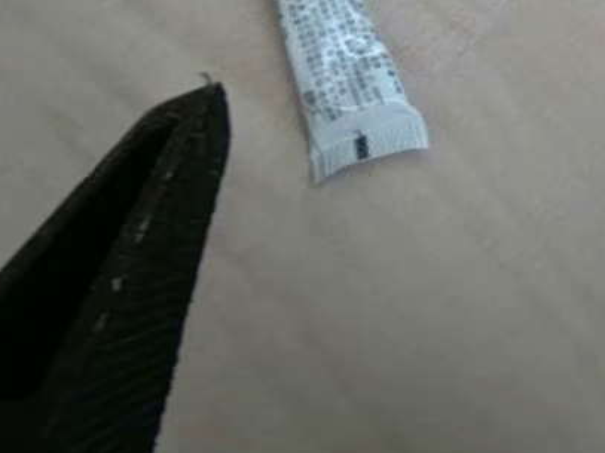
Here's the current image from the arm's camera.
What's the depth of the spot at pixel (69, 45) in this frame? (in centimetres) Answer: About 16.6 cm
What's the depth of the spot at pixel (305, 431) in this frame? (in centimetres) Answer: About 15.1 cm
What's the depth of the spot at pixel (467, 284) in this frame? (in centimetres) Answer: About 16.1 cm
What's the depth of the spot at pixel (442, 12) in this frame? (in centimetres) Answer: About 17.5 cm
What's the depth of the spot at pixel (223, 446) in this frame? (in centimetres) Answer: About 14.9 cm
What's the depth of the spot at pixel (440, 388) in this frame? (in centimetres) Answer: About 15.5 cm
